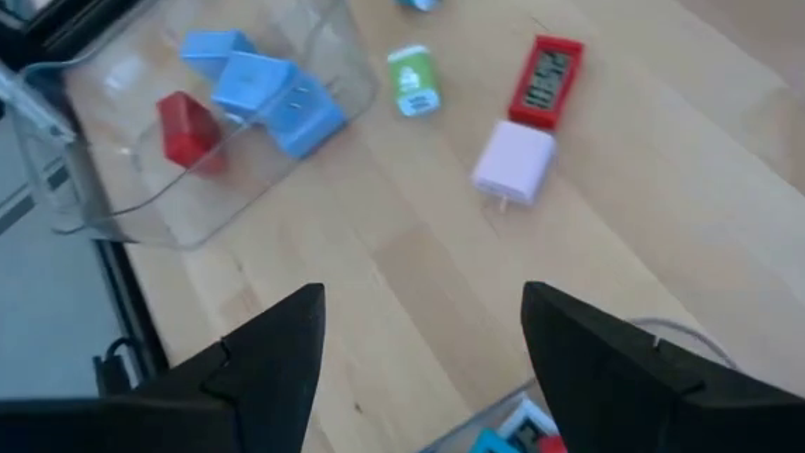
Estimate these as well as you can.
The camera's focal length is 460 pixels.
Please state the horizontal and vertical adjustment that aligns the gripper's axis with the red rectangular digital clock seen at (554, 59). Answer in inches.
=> 4.3 to the right, then 2.1 up
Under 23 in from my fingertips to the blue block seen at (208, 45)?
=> yep
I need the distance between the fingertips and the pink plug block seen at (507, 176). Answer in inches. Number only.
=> 8.1
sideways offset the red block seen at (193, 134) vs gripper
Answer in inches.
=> 6.7 to the left
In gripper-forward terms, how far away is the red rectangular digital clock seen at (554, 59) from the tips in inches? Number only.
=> 9.8
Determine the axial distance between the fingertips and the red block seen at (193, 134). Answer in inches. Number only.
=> 11.1
